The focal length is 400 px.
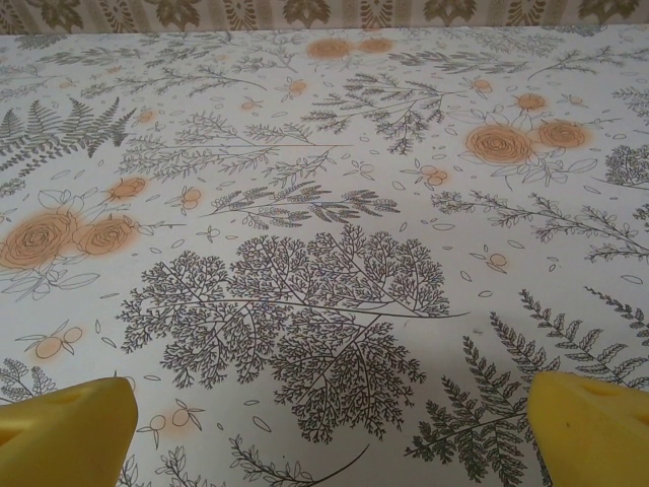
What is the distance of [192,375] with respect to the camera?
0.17 meters

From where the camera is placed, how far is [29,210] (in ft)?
0.79

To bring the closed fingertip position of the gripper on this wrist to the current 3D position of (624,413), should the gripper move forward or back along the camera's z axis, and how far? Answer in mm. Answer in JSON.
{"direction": "back", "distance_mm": 24}

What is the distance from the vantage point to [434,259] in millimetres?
197

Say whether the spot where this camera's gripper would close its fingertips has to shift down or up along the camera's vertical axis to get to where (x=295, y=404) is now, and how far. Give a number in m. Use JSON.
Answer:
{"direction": "down", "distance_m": 0.029}

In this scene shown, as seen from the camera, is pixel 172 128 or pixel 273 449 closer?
pixel 273 449

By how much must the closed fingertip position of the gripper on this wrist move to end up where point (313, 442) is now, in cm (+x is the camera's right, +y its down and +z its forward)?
(-0.6, 3.9, 5.5)

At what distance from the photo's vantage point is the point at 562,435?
0.08 m

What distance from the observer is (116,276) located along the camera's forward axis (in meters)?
0.20

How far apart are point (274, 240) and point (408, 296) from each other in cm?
7.6

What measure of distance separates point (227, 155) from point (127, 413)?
19.7 centimetres

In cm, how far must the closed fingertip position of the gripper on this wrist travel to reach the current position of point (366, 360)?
7.6

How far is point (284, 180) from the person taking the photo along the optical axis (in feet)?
0.80

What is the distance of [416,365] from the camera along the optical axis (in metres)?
0.16

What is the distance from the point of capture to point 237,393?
16.2 cm

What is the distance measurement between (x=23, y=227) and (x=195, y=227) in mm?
107

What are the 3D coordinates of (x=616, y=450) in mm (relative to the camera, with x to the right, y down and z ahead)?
(50, 36, 68)

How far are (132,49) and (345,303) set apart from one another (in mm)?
350

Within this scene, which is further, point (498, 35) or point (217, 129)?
point (498, 35)

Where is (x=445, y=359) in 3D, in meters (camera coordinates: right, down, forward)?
(0.049, 0.048, 0.165)

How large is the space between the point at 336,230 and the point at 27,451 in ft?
0.54

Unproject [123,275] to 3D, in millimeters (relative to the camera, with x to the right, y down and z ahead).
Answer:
(-106, 17, 205)

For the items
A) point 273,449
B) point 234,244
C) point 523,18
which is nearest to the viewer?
point 273,449

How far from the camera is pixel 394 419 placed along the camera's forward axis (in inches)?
5.95

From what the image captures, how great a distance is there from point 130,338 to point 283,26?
1.188ft

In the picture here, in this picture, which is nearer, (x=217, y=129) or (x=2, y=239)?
(x=2, y=239)

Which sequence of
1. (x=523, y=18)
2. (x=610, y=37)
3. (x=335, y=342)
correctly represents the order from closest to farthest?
(x=335, y=342)
(x=610, y=37)
(x=523, y=18)
